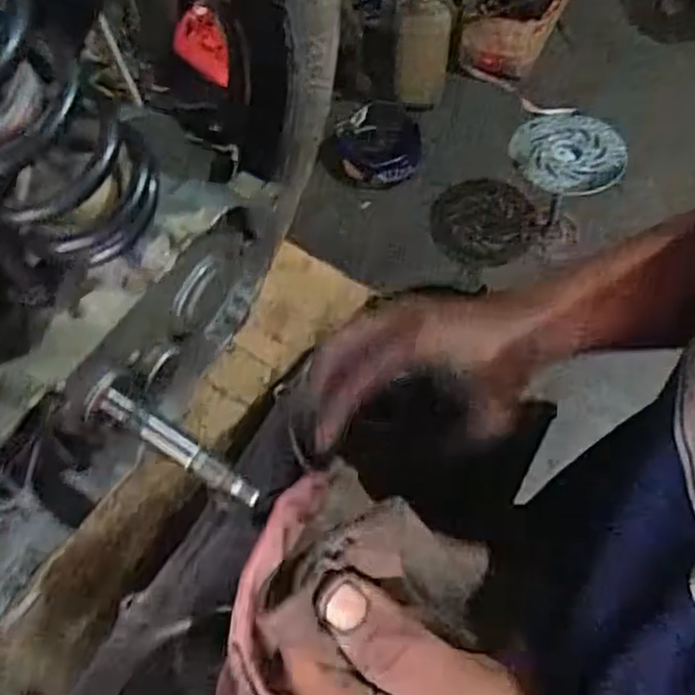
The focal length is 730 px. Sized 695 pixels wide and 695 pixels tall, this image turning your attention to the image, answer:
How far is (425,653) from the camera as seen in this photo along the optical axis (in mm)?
240

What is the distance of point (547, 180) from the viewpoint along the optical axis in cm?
135.9

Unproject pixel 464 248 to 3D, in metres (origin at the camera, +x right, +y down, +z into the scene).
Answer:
(0.251, -0.219, 1.568)

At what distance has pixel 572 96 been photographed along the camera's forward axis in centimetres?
193.0

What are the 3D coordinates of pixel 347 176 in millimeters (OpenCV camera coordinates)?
(-2, -383, 1588)

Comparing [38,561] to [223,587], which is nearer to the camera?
[38,561]

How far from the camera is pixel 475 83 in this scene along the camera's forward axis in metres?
1.781

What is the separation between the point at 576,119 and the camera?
4.740ft

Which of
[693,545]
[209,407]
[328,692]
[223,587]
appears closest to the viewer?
[328,692]

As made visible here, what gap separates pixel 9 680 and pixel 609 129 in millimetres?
1342

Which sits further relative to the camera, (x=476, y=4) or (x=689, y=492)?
(x=476, y=4)

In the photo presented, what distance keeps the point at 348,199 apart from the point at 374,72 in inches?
12.44

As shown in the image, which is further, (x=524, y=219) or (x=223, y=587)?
(x=524, y=219)

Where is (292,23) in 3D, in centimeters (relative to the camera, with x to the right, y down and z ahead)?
(-3.7, -21.7, 47.3)

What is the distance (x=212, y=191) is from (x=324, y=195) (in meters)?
1.213

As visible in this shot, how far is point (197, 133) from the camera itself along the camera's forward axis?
53.6 cm

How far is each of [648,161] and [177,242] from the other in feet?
6.567

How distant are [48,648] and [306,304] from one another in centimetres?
35.5

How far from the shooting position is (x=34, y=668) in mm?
568

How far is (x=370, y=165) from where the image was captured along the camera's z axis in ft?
5.287

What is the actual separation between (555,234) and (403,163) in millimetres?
374

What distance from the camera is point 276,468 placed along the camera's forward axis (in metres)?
0.575

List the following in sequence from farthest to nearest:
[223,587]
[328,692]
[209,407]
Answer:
[209,407] > [223,587] > [328,692]
